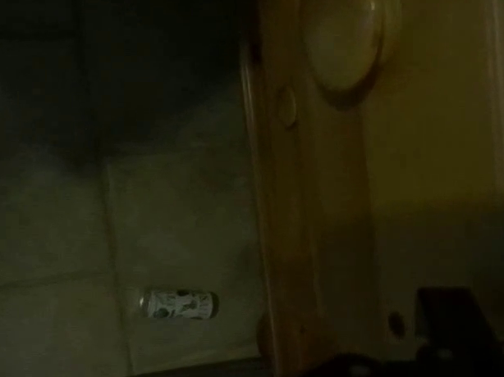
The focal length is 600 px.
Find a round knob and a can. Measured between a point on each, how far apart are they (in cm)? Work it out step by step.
Round knob: at (341, 24), depth ≈ 20.6 cm
Can: at (181, 303), depth ≈ 84.3 cm
Difference in the image plane ≈ 26.7 cm
Depth difference = 84.3 - 20.6 = 63.7 cm
Distance = √(difference in the image plane² + depth difference²) = √(26.7² + 63.7²) = 69.1 cm
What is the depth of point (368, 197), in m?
0.240
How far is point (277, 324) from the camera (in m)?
0.874
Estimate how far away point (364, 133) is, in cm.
23.3
